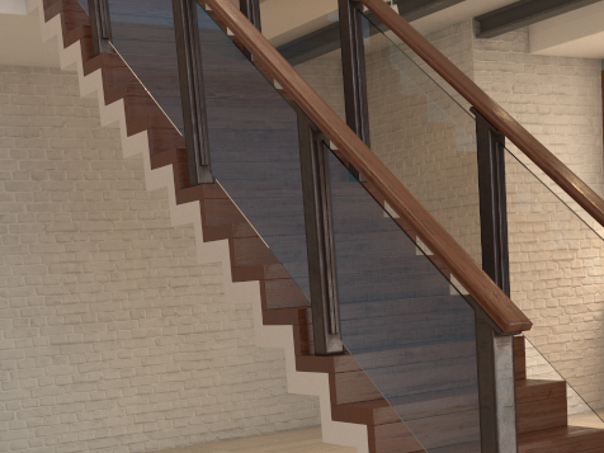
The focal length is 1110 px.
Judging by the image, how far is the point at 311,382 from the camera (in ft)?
14.7

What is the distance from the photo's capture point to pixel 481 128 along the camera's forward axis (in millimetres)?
4944

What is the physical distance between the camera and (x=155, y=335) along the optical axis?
28.9 ft

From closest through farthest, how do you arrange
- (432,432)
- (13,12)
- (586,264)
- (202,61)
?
(432,432)
(586,264)
(202,61)
(13,12)

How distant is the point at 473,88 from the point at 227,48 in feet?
3.51

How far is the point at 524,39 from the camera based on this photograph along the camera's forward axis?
8900 millimetres

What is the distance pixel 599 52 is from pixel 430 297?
5716 mm

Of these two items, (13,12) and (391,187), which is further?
(13,12)

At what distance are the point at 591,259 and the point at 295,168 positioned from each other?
1237 millimetres

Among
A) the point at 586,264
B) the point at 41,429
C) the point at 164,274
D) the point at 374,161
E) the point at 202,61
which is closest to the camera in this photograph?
the point at 374,161

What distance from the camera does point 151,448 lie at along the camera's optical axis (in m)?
8.69

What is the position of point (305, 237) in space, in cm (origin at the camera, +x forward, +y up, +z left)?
(457, -5, -1)

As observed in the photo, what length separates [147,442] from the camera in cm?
867

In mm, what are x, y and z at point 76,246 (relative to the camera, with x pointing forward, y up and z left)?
(8547, -164, 1674)

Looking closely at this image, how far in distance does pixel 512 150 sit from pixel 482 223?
13.0 ft

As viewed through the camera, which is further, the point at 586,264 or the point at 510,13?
the point at 510,13

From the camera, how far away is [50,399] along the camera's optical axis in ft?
27.3

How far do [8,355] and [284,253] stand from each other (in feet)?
13.6

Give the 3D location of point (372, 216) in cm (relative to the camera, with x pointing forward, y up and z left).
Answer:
(416, 3, -26)

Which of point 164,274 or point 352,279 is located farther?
point 164,274

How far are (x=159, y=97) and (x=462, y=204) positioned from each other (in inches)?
62.6

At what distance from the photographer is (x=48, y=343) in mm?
8357

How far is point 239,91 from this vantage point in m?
4.98
